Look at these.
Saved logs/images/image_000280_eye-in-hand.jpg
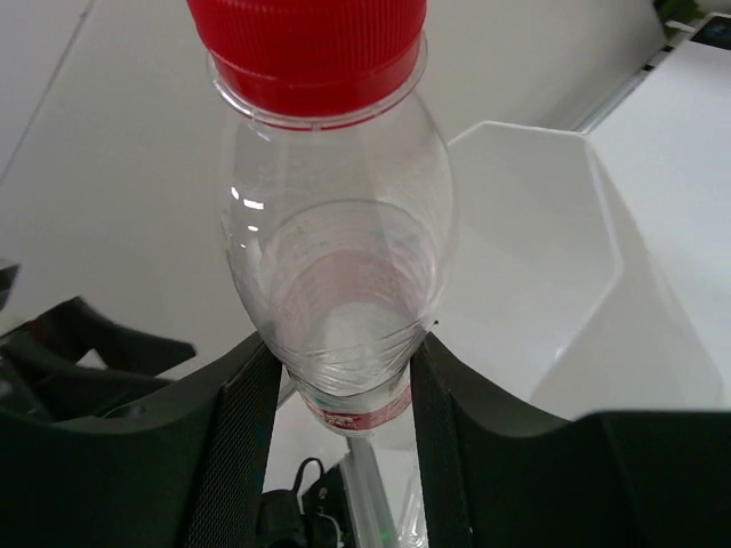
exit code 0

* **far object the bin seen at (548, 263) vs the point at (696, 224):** The point at (696, 224).
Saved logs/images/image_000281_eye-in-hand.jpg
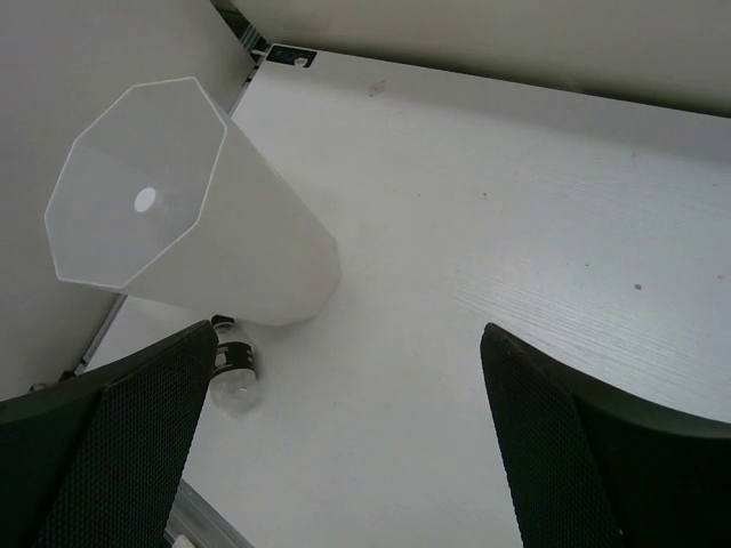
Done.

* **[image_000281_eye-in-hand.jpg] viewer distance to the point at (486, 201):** 22.5 inches.
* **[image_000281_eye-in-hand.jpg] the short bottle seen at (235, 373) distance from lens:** 22.9 inches.
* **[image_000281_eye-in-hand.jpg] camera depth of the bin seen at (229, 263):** 16.3 inches.
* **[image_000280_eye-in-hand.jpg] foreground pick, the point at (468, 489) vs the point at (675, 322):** The point at (468, 489).
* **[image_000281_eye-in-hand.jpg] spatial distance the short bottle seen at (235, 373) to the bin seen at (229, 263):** 8.7 inches.
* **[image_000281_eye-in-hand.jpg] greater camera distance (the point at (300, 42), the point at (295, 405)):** The point at (300, 42).
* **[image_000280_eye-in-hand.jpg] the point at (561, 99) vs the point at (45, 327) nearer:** The point at (45, 327).
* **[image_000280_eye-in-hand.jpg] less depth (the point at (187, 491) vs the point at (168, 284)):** The point at (187, 491).
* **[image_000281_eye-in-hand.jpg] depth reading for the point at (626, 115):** 21.0 inches.
